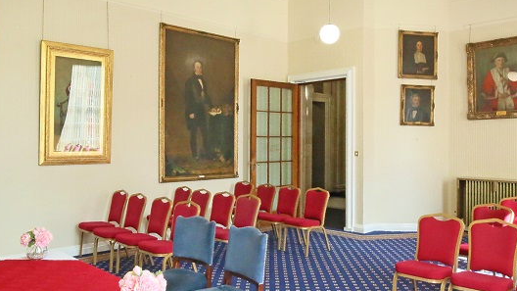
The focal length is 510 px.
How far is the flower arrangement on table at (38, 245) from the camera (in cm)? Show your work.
Endpoints: (36, 227), (36, 259)
Real size ≈ 24.0 cm
Size in the image = 259 − 227 = 32 px
Distance = focal length × real size ÷ size in the image = 510 × 24.0 ÷ 32 = 382.5 cm
